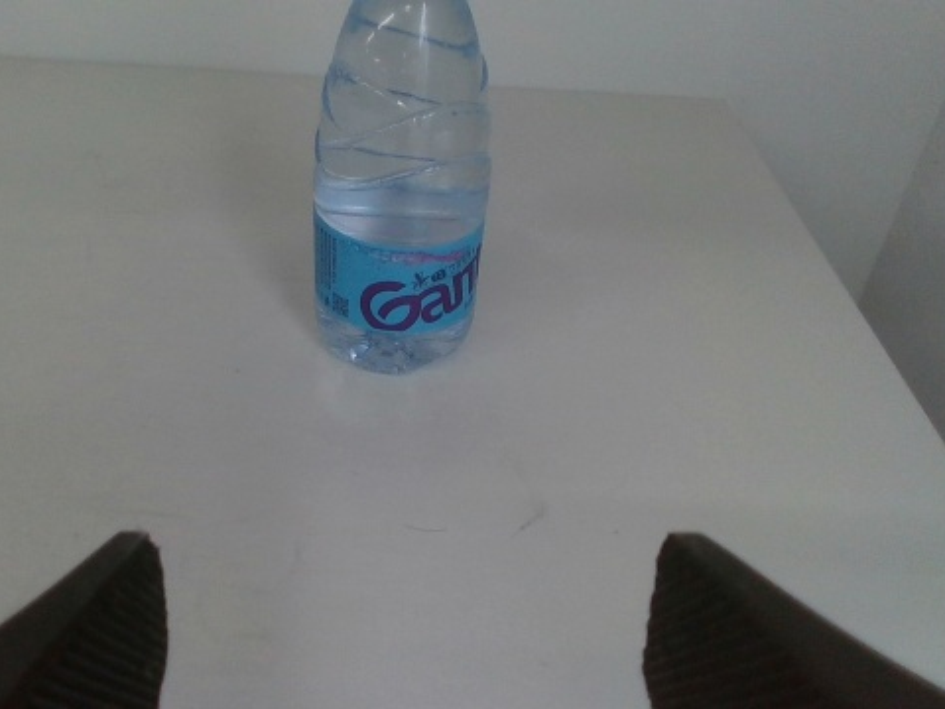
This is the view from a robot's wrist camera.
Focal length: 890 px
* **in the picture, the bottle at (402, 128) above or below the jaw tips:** Above.
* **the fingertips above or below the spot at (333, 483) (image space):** Below.
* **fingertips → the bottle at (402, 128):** 20.6 cm.
